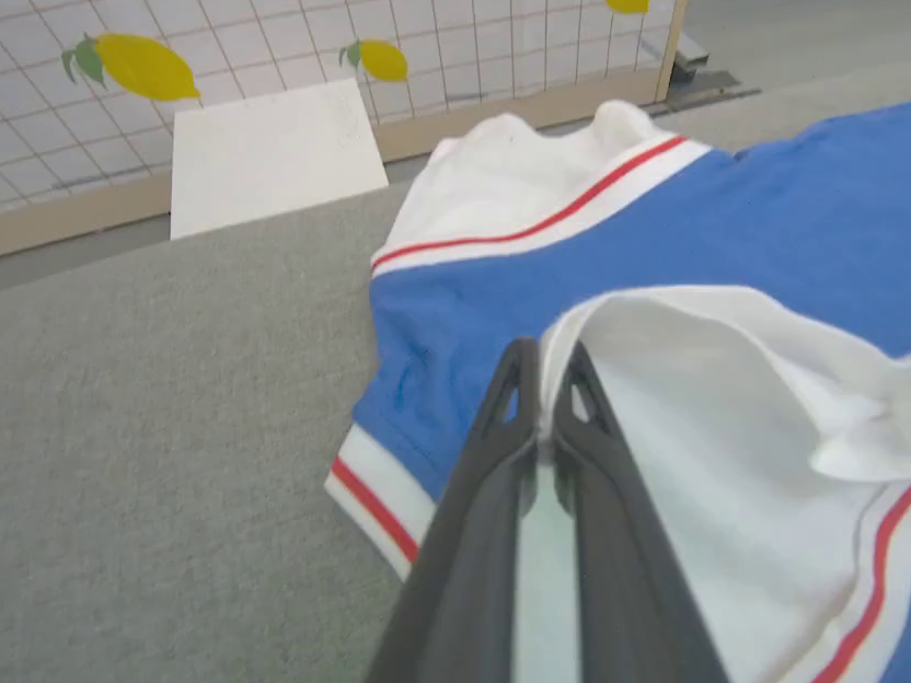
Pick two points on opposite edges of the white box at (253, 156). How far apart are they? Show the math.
Actual size ≈ 20.6 cm
Edge pixels: (172, 176), (372, 129)
Size in pixels = √((372 - 172)² + (176 - 129)²) = 205 px
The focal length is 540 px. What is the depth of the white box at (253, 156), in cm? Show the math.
Depth = focal length · actual size / size in pixels = 540 · 20.6 / 205 = 54.3 cm
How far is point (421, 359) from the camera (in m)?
0.183
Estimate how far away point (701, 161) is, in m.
0.235
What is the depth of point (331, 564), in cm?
14.9
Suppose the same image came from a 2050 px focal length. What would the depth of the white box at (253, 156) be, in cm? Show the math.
Depth = focal length · actual size / size in pixels = 2050 · 20.6 / 205 = 206.0 cm
